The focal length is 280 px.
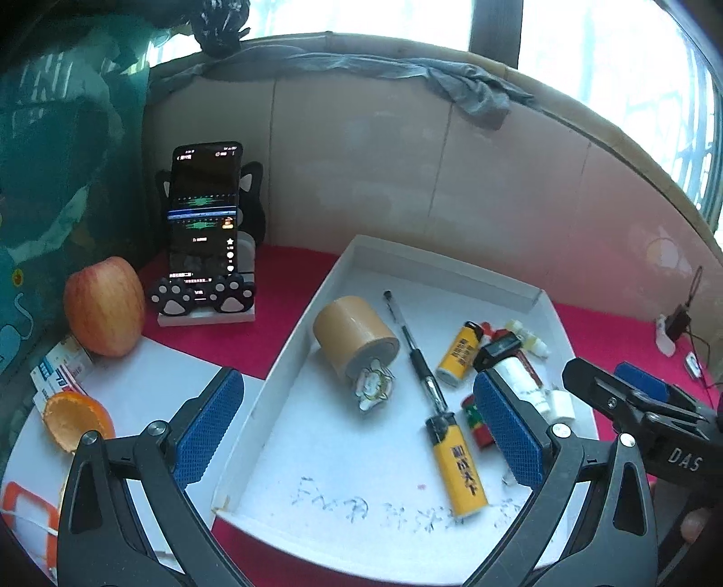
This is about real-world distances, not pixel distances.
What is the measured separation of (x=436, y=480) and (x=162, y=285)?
0.257m

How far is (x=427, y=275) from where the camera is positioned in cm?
31.9

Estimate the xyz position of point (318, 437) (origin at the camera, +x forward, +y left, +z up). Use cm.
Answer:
(16.8, 2.6, -9.3)

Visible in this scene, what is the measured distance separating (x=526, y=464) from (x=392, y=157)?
0.292 meters

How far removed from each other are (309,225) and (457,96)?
0.227 metres

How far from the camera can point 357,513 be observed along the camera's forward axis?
0.424 ft

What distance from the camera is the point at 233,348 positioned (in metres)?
0.214

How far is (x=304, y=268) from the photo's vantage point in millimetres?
319

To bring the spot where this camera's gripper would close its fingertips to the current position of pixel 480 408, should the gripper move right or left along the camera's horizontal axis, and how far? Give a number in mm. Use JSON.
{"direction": "right", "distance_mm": 50}

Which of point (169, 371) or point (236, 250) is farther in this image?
point (236, 250)

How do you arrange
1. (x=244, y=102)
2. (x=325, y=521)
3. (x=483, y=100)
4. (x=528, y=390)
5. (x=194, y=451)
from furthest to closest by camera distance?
(x=244, y=102)
(x=483, y=100)
(x=528, y=390)
(x=325, y=521)
(x=194, y=451)

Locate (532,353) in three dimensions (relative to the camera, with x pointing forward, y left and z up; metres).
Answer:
(0.256, -0.188, -0.062)

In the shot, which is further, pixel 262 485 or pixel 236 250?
pixel 236 250

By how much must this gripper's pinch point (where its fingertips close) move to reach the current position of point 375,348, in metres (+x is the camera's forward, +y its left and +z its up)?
(0.057, -0.012, -0.001)

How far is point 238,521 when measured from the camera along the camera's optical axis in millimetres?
99

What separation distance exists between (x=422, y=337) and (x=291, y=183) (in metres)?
0.223

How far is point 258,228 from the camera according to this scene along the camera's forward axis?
0.926ft

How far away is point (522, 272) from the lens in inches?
13.27

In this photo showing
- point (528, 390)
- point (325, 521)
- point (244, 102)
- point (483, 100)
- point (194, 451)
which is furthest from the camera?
point (244, 102)

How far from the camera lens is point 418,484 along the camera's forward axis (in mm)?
148

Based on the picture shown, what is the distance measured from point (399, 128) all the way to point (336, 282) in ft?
0.578

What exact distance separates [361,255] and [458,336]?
0.470 feet

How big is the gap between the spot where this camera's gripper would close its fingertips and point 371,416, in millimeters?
76

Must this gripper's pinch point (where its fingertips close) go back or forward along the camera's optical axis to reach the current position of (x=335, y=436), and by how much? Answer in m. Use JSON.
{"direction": "forward", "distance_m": 0.039}

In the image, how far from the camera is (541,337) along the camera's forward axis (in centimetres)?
27.2

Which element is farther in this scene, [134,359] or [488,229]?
[488,229]

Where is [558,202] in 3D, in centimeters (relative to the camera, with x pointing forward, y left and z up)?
(27.3, -25.4, 11.9)
